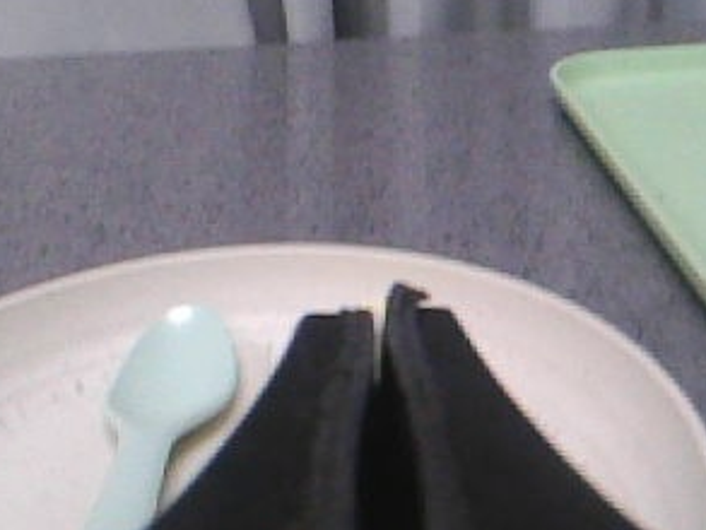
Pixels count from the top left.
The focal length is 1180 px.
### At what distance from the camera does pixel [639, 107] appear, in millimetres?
521 millimetres.

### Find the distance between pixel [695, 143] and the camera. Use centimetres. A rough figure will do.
47 centimetres.

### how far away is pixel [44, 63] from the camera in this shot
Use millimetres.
632 millimetres.

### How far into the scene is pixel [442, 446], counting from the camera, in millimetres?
92 millimetres.

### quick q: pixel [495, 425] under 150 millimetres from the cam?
Yes.

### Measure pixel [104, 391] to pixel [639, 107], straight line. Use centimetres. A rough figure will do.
30 centimetres.

